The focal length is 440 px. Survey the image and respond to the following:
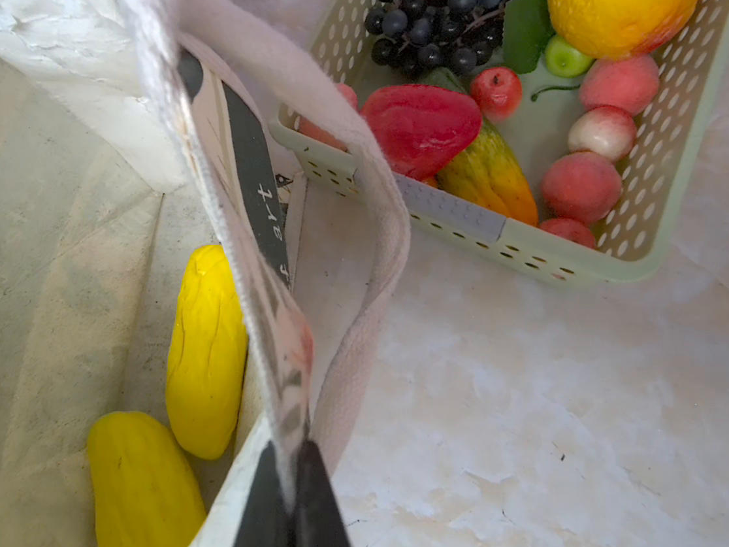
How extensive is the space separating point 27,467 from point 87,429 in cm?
3.6

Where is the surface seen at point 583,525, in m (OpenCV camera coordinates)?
(0.113, 0.124, 0.277)

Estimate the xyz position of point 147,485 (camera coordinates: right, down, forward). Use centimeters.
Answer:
(-12.6, 11.3, 24.8)

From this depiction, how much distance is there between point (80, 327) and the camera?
0.855 feet

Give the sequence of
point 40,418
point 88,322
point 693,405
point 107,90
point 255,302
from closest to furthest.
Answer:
point 255,302 → point 107,90 → point 40,418 → point 88,322 → point 693,405

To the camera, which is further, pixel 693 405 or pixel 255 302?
pixel 693 405

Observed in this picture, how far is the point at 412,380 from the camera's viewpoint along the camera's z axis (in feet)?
0.972

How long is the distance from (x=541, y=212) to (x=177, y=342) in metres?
0.248

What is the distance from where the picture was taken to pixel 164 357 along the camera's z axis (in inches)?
11.67

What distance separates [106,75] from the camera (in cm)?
17.3

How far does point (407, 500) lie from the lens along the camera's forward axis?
0.282 meters

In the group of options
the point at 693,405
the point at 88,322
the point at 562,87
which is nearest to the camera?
the point at 88,322

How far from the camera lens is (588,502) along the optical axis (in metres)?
0.279

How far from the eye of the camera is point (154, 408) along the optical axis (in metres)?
0.290

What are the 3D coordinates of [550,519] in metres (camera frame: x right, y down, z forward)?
(0.097, 0.123, 0.278)

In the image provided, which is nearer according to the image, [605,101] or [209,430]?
[209,430]

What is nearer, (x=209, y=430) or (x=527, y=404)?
(x=209, y=430)

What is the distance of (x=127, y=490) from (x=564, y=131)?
0.350m

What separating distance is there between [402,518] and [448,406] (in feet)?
0.215

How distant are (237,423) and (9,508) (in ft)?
0.418

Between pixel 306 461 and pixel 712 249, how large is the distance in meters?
0.310

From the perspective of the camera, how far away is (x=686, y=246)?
0.306 m

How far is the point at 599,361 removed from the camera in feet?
0.964
